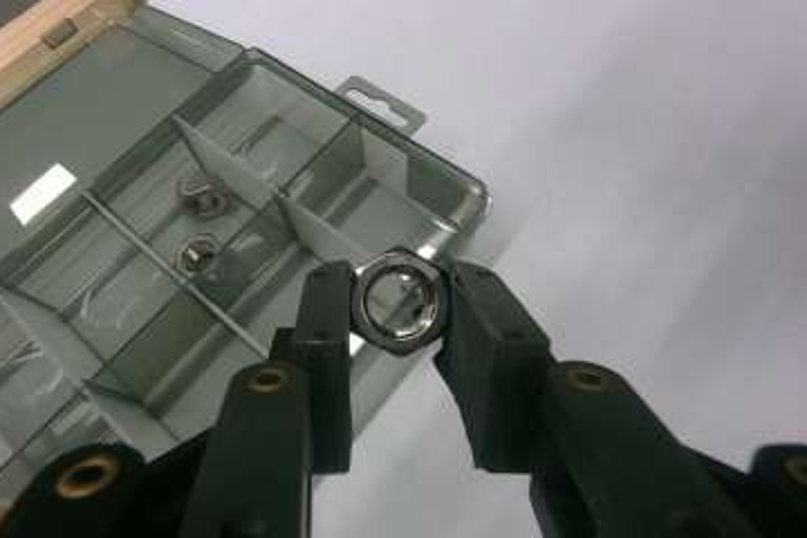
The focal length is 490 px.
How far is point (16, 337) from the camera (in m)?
0.212
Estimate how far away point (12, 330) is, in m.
0.211
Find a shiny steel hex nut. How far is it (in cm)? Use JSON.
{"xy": [409, 263], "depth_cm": 8.9}
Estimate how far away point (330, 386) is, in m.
0.075
